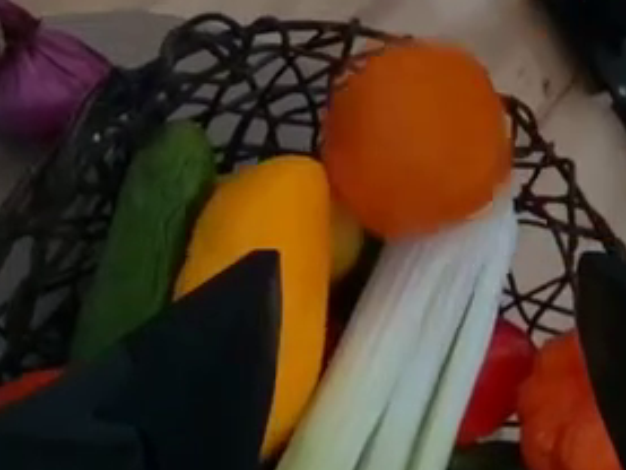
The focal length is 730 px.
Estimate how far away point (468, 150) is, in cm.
27.5
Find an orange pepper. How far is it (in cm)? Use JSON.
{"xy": [570, 453], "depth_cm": 29.0}
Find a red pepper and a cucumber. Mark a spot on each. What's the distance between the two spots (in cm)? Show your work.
Red pepper: pixel (505, 373), depth ≈ 32.3 cm
Cucumber: pixel (168, 181), depth ≈ 27.1 cm
Gap in the image plane ≈ 16.0 cm
Depth gap = 32.3 - 27.1 = 5.2 cm
Total distance = sqrt(gap in the image plane^2 + depth gap^2) = sqrt(16.0^2 + 5.2^2) = 16.8 cm
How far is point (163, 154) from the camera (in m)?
0.273
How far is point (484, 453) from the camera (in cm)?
31.6
